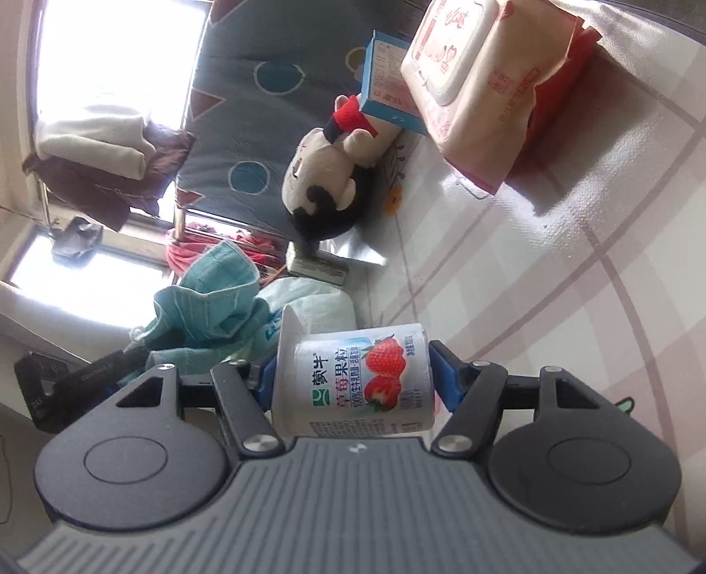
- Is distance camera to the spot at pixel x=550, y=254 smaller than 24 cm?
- Yes
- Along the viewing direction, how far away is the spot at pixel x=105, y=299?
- 198.5 cm
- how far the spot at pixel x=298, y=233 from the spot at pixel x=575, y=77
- 33.4 cm
